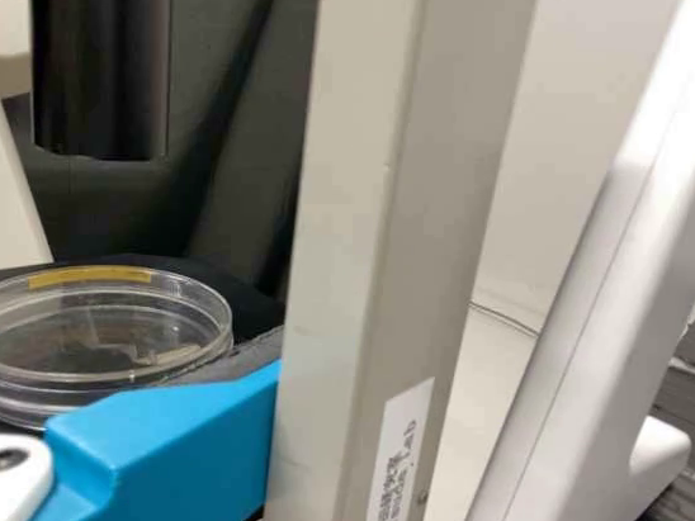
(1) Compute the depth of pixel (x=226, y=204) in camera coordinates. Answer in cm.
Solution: It's about 83.2cm away.
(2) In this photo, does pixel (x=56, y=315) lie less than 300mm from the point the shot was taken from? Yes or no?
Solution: yes
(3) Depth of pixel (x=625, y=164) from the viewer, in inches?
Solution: Its depth is about 4.6in.
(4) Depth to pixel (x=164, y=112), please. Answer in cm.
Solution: About 20.1cm from the camera.
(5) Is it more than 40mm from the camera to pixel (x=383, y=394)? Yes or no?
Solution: yes
